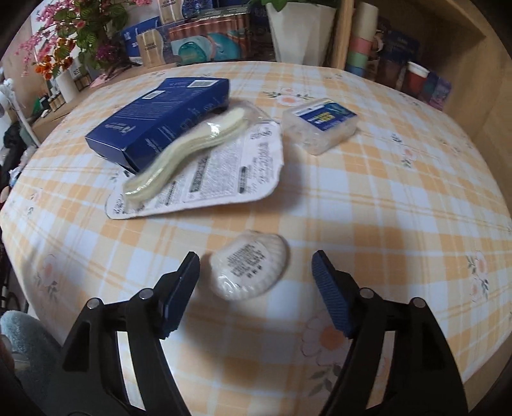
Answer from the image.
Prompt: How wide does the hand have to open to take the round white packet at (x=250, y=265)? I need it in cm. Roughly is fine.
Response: 4 cm

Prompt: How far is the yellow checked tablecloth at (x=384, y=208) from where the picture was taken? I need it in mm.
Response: 147 mm

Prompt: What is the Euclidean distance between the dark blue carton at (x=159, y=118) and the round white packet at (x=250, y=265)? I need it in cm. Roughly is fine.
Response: 14 cm

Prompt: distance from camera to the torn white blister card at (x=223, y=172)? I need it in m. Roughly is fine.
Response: 0.12 m

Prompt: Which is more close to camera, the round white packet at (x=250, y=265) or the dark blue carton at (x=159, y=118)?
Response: the round white packet

